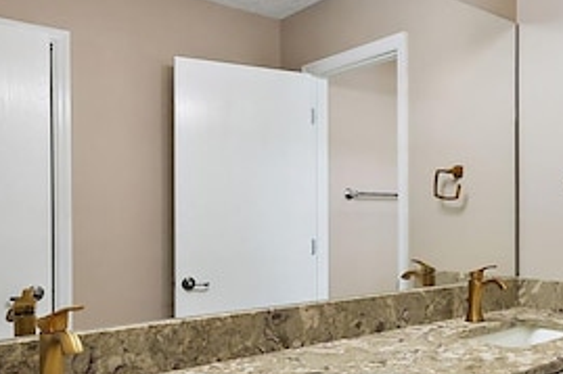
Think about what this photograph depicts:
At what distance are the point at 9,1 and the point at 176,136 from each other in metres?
0.42

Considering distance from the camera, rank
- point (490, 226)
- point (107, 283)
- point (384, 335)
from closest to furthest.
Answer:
point (107, 283), point (384, 335), point (490, 226)

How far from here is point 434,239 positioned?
201 centimetres

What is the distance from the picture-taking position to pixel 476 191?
6.89ft

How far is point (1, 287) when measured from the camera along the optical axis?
4.27ft

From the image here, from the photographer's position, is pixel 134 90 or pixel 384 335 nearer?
pixel 134 90

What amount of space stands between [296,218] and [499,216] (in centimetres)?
87

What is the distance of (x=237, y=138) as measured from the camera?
1631 millimetres

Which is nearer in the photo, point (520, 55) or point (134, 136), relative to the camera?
point (134, 136)

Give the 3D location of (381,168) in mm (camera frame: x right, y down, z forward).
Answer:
(329, -59, 1922)

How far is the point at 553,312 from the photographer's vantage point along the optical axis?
6.58 feet

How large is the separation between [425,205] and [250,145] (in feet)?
2.26

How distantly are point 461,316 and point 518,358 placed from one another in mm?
615

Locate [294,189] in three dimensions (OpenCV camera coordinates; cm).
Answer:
(5, 1, 172)

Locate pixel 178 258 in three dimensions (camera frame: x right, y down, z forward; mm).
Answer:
(-227, 171, 1510)

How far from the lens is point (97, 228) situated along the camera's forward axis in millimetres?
1409

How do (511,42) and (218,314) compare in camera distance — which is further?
(511,42)

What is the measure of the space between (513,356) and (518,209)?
2.88 ft

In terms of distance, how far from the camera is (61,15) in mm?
1374

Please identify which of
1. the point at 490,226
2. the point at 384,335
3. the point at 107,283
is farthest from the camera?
the point at 490,226

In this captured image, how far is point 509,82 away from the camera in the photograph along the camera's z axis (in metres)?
2.19

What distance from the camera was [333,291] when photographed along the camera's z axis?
1.75 metres

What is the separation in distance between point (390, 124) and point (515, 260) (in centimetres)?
75
